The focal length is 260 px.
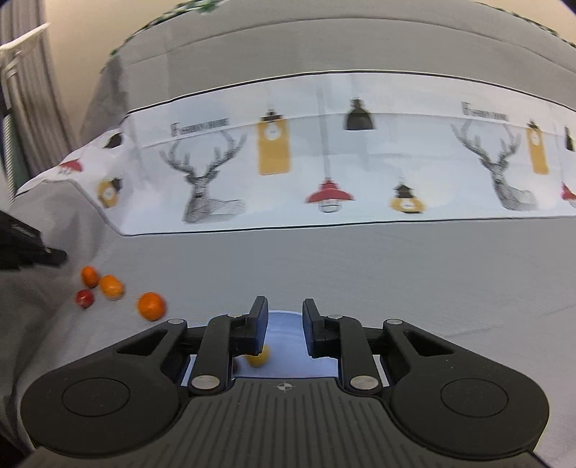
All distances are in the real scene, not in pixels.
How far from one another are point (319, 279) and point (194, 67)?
50.2 cm

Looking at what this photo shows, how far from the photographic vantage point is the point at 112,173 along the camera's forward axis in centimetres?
48.0

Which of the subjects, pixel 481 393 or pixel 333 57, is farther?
pixel 333 57

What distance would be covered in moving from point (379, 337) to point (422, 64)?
22.17 inches

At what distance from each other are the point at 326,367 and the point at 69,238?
464 millimetres

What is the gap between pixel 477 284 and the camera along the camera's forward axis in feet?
0.94

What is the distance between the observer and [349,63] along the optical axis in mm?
438

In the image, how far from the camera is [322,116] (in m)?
0.47

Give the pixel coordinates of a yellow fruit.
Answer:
(259, 357)

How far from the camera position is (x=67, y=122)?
0.72m

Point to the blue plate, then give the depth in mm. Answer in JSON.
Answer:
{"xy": [284, 324], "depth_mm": 277}

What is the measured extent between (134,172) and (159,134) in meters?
0.11

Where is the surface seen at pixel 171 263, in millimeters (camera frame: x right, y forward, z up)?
(-182, 407, -37)

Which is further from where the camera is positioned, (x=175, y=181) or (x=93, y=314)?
(x=175, y=181)

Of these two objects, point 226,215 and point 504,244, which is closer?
point 504,244

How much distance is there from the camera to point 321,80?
457 millimetres

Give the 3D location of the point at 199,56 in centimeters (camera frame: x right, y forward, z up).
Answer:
(-18.3, 46.3, 39.5)

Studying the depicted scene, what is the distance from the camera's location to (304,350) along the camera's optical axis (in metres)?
0.26

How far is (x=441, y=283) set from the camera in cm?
30.2
